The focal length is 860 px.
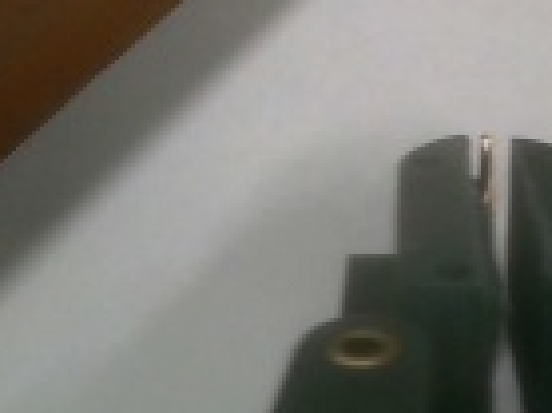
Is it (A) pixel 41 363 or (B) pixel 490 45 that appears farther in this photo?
(B) pixel 490 45

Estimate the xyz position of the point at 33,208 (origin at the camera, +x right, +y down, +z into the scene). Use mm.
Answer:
(-29, 0, 112)

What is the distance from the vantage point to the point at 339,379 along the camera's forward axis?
0.063 metres

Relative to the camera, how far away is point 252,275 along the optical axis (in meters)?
0.109

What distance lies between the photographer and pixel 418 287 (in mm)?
74

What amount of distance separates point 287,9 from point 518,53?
3.6 cm

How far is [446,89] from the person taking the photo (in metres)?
0.124

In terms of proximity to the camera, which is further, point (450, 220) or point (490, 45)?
point (490, 45)

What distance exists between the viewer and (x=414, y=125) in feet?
0.396

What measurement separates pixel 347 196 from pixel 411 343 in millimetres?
51

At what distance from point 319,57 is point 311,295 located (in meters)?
0.037

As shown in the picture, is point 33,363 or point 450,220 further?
point 33,363

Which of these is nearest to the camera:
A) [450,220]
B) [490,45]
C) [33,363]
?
[450,220]

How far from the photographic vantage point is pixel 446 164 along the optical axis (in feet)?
0.300

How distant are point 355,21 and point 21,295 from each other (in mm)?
60

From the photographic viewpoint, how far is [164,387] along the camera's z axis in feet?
0.338

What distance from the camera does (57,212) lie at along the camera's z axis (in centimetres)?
11.2

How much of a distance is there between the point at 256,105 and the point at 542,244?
0.054 metres

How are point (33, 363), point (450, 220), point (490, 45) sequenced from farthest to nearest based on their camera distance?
point (490, 45)
point (33, 363)
point (450, 220)

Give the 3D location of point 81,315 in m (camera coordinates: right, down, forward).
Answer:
(-0.022, 0.013, 0.106)

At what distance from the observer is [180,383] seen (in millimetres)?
103

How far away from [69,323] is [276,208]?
0.094ft

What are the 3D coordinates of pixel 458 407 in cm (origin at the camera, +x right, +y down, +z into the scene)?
(1.5, 1.6, 7.0)
